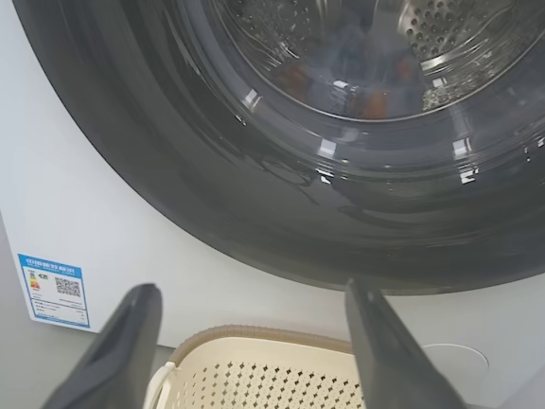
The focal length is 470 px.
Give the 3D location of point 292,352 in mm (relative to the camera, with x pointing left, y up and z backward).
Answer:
(-20, -148, -460)

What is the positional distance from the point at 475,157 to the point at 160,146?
231 mm

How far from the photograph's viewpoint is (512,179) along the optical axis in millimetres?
337

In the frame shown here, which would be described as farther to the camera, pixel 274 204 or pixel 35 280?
pixel 35 280

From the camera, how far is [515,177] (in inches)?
13.25

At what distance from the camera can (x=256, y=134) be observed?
0.347 m

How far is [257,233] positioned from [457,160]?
0.161 metres

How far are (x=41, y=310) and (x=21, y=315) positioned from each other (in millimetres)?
58

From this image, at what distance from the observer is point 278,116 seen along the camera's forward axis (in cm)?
34.9

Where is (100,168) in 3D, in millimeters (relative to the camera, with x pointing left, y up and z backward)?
(142, 29, -384)

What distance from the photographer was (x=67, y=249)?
45.1 cm

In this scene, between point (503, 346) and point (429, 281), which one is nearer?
point (429, 281)

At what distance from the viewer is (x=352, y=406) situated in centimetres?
49.4

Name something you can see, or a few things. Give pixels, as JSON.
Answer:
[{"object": "clothes", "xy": [357, 80]}]

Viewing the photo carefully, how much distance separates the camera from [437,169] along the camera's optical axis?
354mm

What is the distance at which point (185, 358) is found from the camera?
1.383 ft
